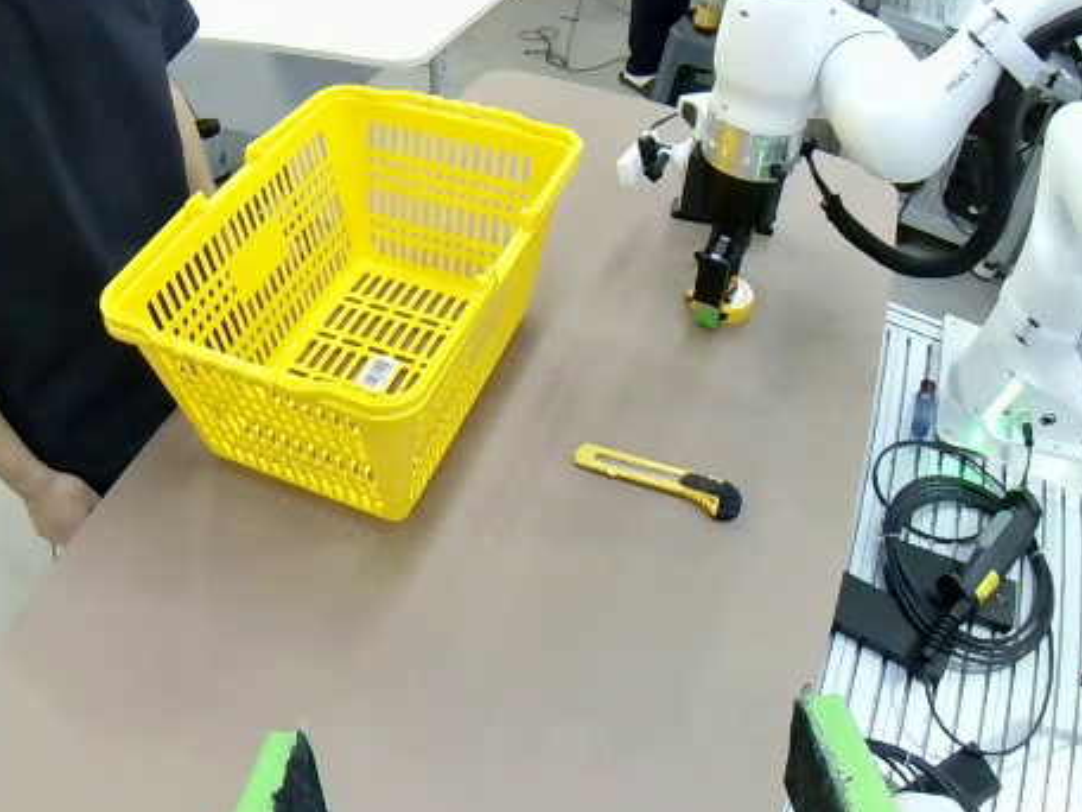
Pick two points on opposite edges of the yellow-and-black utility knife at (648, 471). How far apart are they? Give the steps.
Real size ≈ 14.1 cm
Endpoints: (582, 446), (739, 507)
Apparent size = √((739 − 582)² + (507 − 446)²) = 168 px
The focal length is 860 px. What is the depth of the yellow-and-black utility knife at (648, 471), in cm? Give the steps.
Distance = focal length × real size ÷ apparent size = 860 × 14.1 ÷ 168 = 72.2 cm
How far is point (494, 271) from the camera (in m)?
0.588
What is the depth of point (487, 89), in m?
1.102
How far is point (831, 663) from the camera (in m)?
0.764
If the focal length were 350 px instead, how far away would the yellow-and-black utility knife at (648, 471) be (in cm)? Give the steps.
Distance = focal length × real size ÷ apparent size = 350 × 14.1 ÷ 168 = 29.4 cm
